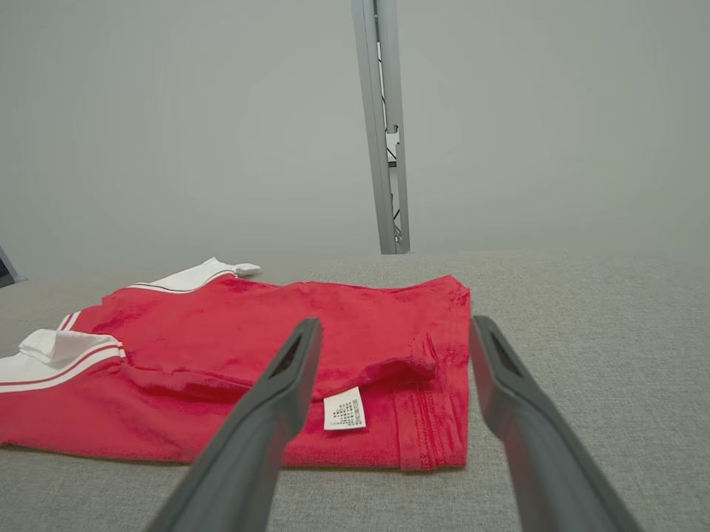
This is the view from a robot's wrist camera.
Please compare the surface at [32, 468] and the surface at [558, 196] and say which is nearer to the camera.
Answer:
the surface at [32, 468]
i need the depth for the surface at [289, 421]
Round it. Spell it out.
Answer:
eight centimetres
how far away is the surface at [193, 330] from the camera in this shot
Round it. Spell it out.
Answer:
thirty-six centimetres
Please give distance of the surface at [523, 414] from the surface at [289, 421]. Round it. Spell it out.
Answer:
five centimetres
